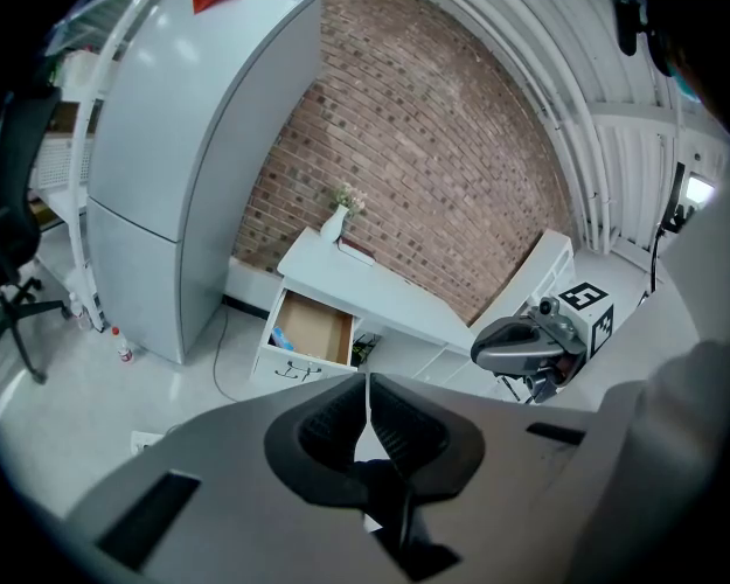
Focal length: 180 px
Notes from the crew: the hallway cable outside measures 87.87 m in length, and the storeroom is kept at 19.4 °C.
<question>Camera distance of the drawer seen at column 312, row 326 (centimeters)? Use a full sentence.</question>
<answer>From where the picture was taken, the drawer seen at column 312, row 326 is about 72.9 centimetres away.</answer>
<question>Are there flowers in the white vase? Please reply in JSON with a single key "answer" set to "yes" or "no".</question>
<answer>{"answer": "yes"}</answer>
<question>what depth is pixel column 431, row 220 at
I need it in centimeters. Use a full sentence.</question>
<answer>Along the camera's viewing axis, pixel column 431, row 220 is 115.9 centimetres out.</answer>
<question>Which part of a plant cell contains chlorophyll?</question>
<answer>The chloroplast</answer>
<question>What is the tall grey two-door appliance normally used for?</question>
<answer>Keeping food and drinks cold</answer>
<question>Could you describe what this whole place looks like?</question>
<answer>It is an indoor room with a brick-patterned wall, a tall grey fridge and a low white cabinet with an open drawer and a vase of flowers on top. A black office chair and shelves are at the left, and bottles stand on the pale floor. Robot gripper parts fill the foreground, and another dark grey device sits near black-and-white square markers on the right.</answer>
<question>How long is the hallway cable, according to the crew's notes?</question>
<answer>The hallway cable is 87.87 m long.</answer>
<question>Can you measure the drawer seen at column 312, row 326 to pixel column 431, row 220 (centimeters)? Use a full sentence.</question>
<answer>Measured in 3D, the distance from the drawer seen at column 312, row 326 to pixel column 431, row 220 is 104.7 centimetres.</answer>
